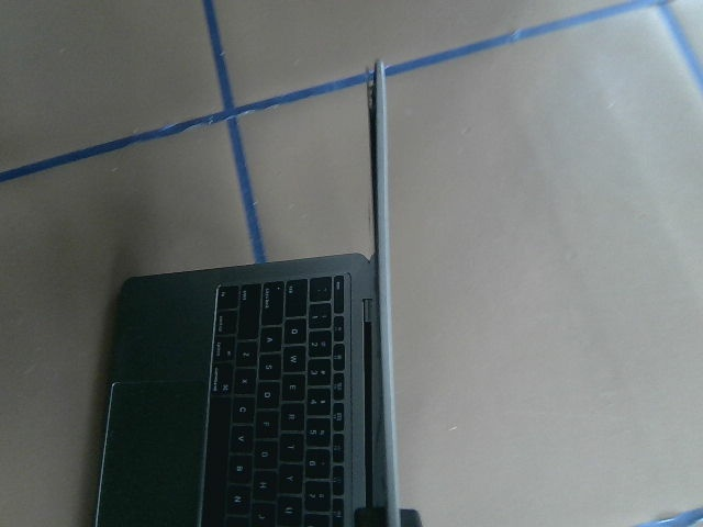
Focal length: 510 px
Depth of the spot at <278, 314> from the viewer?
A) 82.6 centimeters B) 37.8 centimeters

B)

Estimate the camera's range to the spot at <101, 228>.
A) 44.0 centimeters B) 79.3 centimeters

A)

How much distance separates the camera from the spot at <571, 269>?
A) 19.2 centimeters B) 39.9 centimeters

B)

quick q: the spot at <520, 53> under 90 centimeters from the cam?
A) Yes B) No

A)

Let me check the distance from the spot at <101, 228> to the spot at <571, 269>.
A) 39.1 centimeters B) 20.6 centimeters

A)

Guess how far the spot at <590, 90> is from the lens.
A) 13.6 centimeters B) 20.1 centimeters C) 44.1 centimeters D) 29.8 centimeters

C)

